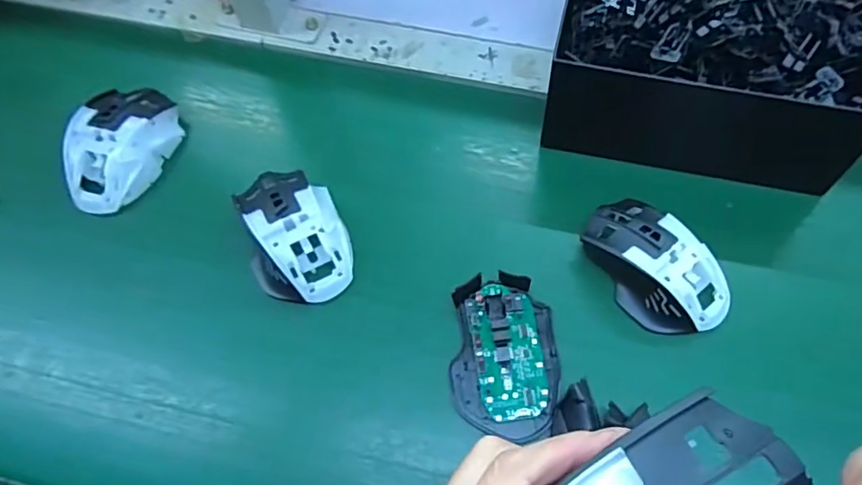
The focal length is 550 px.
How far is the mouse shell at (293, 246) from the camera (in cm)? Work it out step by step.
Endpoints: (277, 172), (317, 304)
True size ≈ 10.2 cm
Size in pixels = √((317 − 277)² + (304 − 172)²) = 138 px
Depth = focal length × true size ÷ size in pixels = 550 × 10.2 ÷ 138 = 40.7 cm
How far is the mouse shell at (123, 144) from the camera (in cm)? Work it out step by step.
Endpoints: (111, 89), (111, 215)
True size ≈ 10.1 cm
Size in pixels = 215 − 89 = 126 px
Depth = focal length × true size ÷ size in pixels = 550 × 10.1 ÷ 126 = 44.1 cm
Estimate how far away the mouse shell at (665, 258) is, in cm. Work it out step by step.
Endpoints: (596, 209), (716, 328)
True size ≈ 12.1 cm
Size in pixels = √((716 − 596)² + (328 − 209)²) = 169 px
Depth = focal length × true size ÷ size in pixels = 550 × 12.1 ÷ 169 = 39.4 cm
